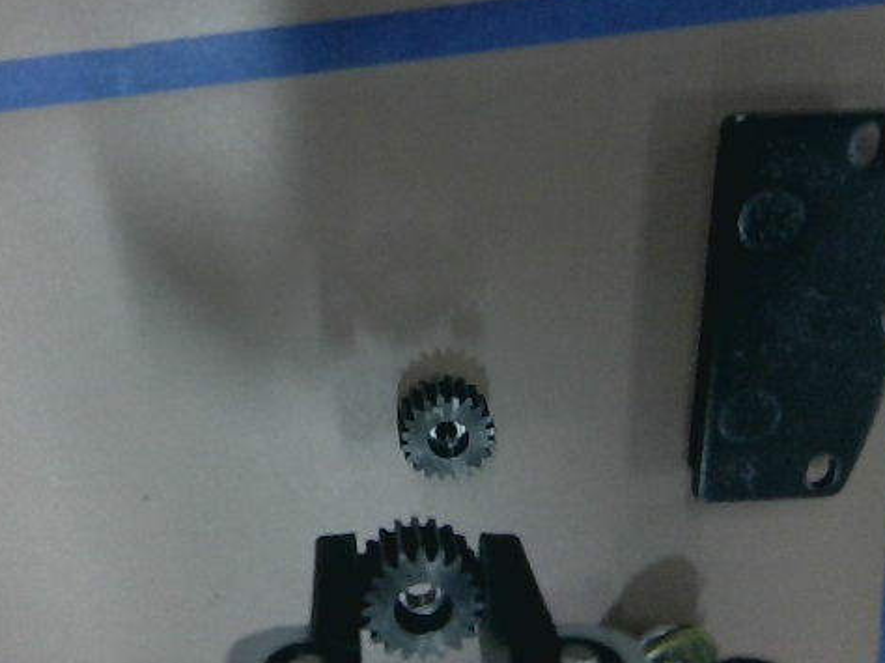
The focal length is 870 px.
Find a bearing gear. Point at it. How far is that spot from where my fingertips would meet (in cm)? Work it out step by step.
Where the fingertips would meet: at (417, 588), depth ≈ 16.0 cm
Bearing gear: at (422, 606), depth ≈ 13.5 cm
Ahead = object depth - fingertip depth = 13.5 - 16.0 = -2.5 cm
Right of the fingertips ≈ -0.1 cm
Down from the fingertips ≈ -0.6 cm
Straight-line distance = √(ahead² + right² + down²) = √((-2.5)² + (-0.1)² + (-0.6)²) = 2.6 cm
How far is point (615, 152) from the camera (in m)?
0.185
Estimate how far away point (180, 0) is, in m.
0.173
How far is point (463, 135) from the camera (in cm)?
18.3
